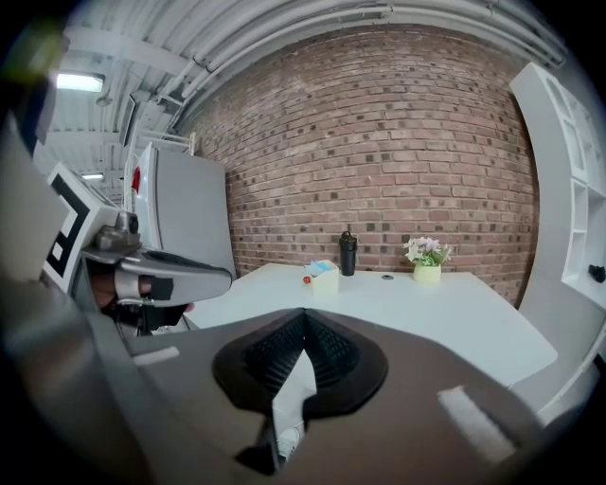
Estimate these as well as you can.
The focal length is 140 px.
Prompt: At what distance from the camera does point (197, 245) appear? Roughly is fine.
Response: Roughly 762 millimeters.

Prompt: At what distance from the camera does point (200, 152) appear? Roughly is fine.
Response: Roughly 1095 millimeters.

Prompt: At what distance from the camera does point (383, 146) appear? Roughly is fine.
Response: Roughly 570 millimeters.

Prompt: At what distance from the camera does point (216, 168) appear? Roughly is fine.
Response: Roughly 844 millimeters.

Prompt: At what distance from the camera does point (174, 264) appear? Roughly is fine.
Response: Roughly 96 millimeters.

